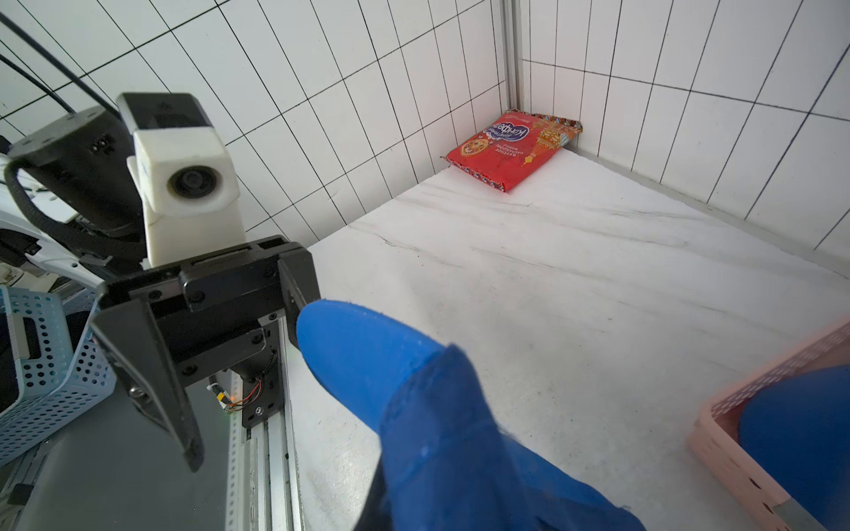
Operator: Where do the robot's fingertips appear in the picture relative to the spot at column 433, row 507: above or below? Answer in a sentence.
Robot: In the picture, the robot's fingertips are above the spot at column 433, row 507.
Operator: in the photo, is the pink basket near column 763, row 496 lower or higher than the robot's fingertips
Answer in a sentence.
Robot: In the photo, the pink basket near column 763, row 496 appears lower than the robot's fingertips.
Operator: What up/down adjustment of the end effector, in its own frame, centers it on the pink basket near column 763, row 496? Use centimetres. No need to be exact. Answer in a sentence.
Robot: To line the gripper up with the pink basket near column 763, row 496 in its own frame, it must move 17 cm down.
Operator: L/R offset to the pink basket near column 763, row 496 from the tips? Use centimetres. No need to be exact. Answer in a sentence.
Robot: The TCP must translate sideways to align with the pink basket near column 763, row 496, by 28 cm to the right.
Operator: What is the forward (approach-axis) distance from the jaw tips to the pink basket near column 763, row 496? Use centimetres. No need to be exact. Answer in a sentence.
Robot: Projected onto the approach axis, the distance from the fingertips to the pink basket near column 763, row 496 comes to 7 cm.
